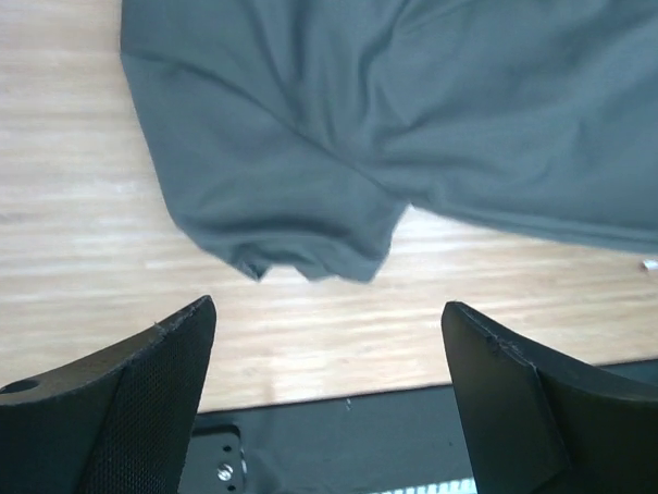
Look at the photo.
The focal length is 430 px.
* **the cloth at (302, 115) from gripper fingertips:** 5.8 inches
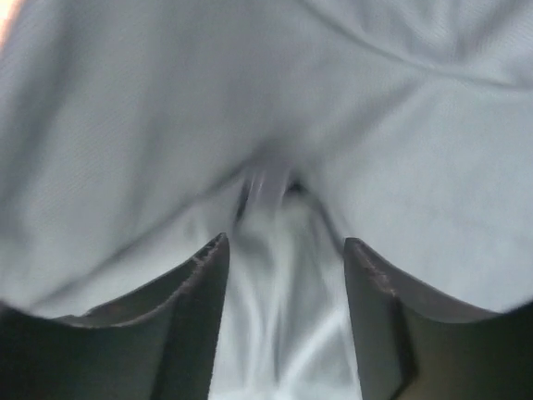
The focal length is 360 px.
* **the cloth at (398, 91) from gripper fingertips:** 3.4 inches
